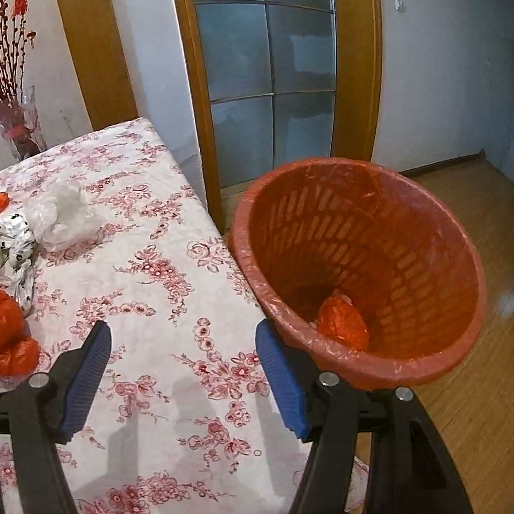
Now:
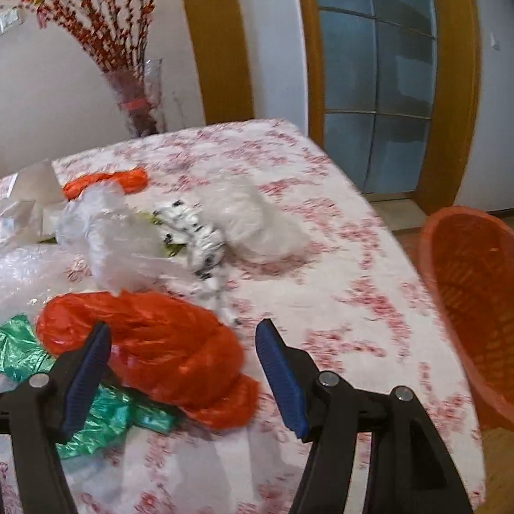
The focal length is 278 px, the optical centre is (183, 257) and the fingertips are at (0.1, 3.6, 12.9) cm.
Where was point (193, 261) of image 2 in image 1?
[10, 258]
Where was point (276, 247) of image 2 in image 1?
[64, 235]
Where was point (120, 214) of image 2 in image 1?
out of view
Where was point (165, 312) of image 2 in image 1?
out of view
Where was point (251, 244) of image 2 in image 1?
[46, 238]
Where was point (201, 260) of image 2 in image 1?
[14, 257]
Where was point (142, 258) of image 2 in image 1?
out of view
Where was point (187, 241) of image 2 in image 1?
[12, 245]
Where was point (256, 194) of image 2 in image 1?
[67, 195]
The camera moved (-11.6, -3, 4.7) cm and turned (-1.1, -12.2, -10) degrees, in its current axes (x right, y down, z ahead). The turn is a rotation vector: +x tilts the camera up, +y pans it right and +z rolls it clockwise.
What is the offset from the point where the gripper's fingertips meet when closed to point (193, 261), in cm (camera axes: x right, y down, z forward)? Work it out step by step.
In image 1: (10, 258)
Lens distortion: too large to triangulate
Estimated depth ≈ 20.7 cm
Right of the camera = (x - centre x) × depth / focal length = (193 - 183) × 20.7 / 278 = 0.7 cm
Down from the camera = (y - centre y) × depth / focal length = (261 - 257) × 20.7 / 278 = 0.3 cm
Offset = (right, down, depth) - fingertips = (0.7, 0.3, 20.7) - (0.1, 3.6, 12.9) = (0.6, -3.3, 7.8) cm
Is that point where the fingertips would close? no
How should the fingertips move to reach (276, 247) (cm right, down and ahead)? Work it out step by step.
In image 1: (64, 235)
Lens distortion: too large to triangulate
Estimated depth ≈ 19.5 cm
Right of the camera ≈ 6.7 cm
Down from the camera ≈ -0.7 cm
Offset = (right, down, depth) - fingertips = (6.7, -0.7, 19.5) - (0.1, 3.6, 12.9) = (6.6, -4.3, 6.6) cm
Is that point where the fingertips would close? no
